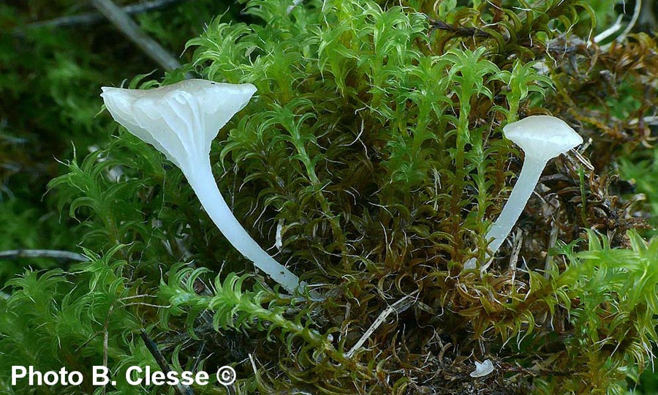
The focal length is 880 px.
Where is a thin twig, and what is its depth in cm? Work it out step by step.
Position in the image: (381, 320)
Edge pixels: (345, 355), (417, 290)
Size in the image = sqrt((417 - 345)^2 + (355 - 290)^2) = 97 px
True size: about 1.0 cm
Depth = focal length * true size / size in the image = 880 * 1.0 / 97 = 9.1 cm
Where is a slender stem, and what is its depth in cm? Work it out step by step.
Position in the image: (236, 229)
Edge pixels: (194, 173), (292, 292)
Size in the image = sqrt((292 - 194)^2 + (292 - 173)^2) = 154 px
True size: about 1.6 cm
Depth = focal length * true size / size in the image = 880 * 1.6 / 154 = 9.1 cm
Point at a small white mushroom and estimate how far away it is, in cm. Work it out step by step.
Position in the image: (190, 147)
Edge pixels: (156, 88), (288, 290)
Size in the image = sqrt((288 - 156)^2 + (290 - 88)^2) = 241 px
True size: about 2.4 cm
Depth = focal length * true size / size in the image = 880 * 2.4 / 241 = 8.8 cm
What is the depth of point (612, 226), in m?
0.100
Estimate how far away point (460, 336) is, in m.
0.095
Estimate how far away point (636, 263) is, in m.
0.083
